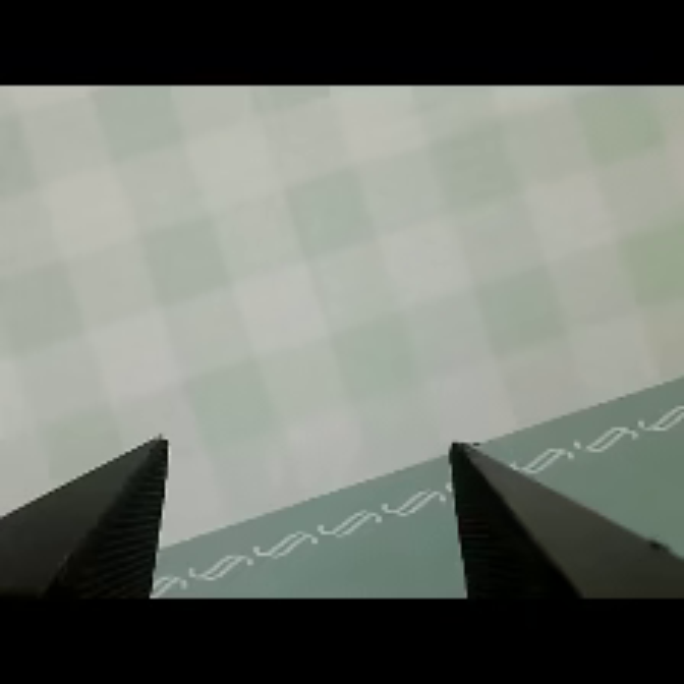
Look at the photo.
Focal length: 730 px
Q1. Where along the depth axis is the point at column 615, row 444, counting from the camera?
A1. 14.9 in

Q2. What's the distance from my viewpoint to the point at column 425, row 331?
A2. 14.7 in

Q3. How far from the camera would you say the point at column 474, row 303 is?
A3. 14.8 in

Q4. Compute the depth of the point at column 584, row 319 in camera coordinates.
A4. 14.8 in

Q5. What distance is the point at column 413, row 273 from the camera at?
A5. 14.7 in

